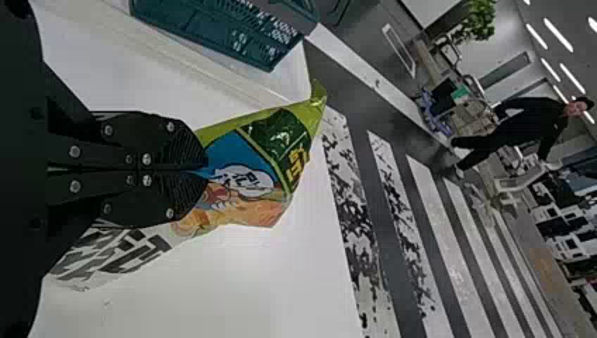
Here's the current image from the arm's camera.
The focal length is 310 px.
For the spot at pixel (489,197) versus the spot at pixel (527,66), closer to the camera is the spot at pixel (489,197).
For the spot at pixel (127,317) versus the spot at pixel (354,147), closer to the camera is the spot at pixel (127,317).
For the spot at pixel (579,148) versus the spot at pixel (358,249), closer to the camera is the spot at pixel (358,249).
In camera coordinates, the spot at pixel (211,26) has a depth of 0.54 metres.
